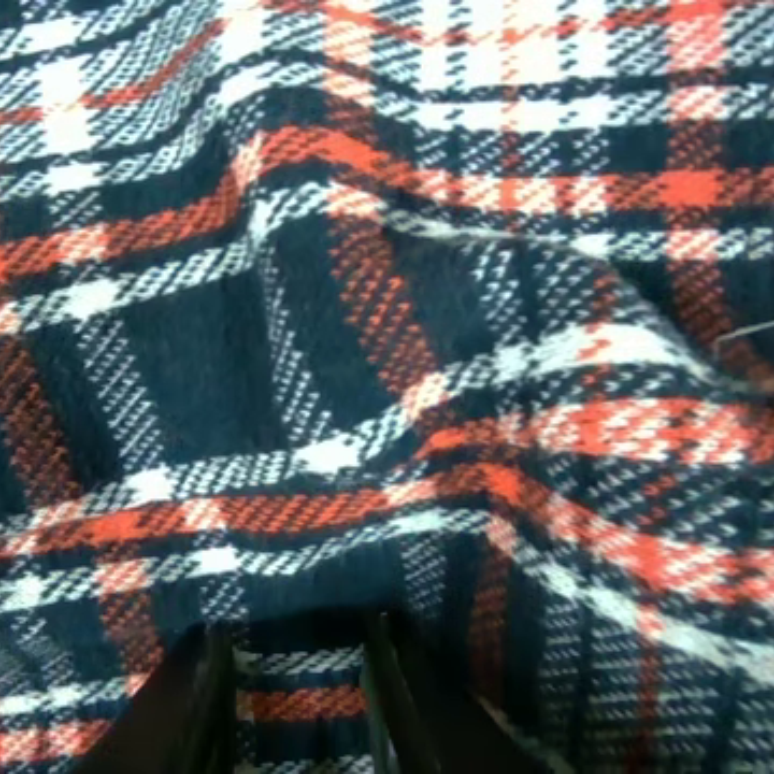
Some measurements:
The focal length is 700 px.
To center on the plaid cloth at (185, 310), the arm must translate left.
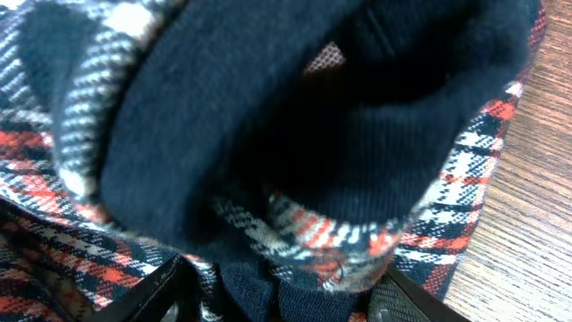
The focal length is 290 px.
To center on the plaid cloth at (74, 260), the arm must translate left.
